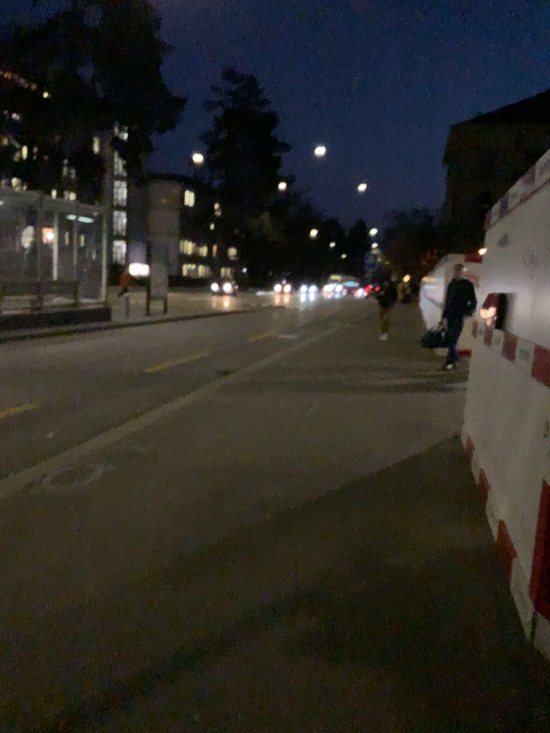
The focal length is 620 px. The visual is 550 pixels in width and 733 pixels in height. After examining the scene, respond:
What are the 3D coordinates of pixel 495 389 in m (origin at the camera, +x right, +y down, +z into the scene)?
(1.40, 0.20, 3.90)

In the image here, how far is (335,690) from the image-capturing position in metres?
2.10

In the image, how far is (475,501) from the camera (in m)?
4.05

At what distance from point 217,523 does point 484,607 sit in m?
1.46

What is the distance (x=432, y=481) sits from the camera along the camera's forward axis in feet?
14.5

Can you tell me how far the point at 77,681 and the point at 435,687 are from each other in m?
1.22

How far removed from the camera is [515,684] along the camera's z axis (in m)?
2.18

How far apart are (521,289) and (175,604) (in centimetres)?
273

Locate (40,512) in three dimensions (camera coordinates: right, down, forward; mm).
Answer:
(-1331, 878, 3508)

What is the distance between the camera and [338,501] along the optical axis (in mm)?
3910

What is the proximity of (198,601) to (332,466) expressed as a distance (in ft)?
7.21

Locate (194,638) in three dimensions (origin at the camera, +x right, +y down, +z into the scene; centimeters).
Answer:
(-30, 106, 234)

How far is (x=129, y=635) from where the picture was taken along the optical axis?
7.64ft

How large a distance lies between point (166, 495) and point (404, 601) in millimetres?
1717

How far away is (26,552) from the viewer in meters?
3.00

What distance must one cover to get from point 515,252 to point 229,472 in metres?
2.43

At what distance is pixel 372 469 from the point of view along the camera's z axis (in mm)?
4625

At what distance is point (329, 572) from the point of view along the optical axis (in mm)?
2939
